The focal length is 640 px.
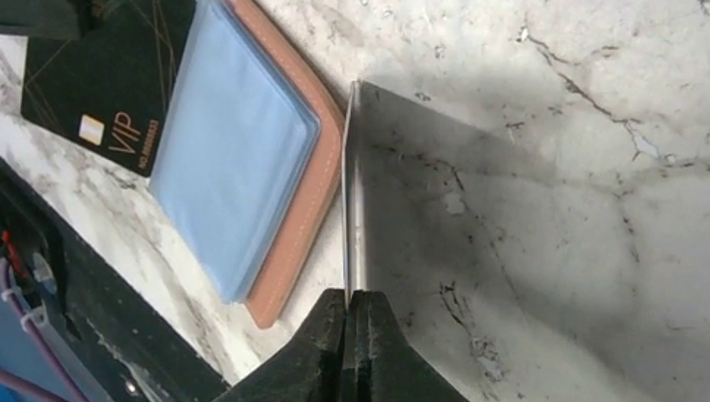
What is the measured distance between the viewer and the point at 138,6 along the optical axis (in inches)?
8.20

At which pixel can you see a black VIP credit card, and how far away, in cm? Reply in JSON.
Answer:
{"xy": [113, 50], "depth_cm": 22.1}

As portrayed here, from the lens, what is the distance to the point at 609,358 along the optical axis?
138 mm

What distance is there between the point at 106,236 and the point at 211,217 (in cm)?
15.1

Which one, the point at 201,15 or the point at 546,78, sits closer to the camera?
the point at 546,78

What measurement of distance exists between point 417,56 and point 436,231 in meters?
0.044

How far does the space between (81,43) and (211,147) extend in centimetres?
6.4

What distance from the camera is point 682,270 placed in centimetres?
12.0

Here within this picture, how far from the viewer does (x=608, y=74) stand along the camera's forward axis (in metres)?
0.118

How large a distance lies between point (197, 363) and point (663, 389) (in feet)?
0.772

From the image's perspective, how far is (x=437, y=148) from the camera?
15.4 cm

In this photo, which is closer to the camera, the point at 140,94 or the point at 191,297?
the point at 140,94

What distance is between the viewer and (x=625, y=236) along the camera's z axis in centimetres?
12.6

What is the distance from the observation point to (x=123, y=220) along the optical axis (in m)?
0.317

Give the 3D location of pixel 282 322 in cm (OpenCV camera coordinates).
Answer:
(-2.7, 4.5, 23.5)

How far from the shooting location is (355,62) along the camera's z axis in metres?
0.165

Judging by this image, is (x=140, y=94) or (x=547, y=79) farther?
(x=140, y=94)

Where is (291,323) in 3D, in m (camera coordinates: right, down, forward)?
(-0.023, 0.045, 0.231)
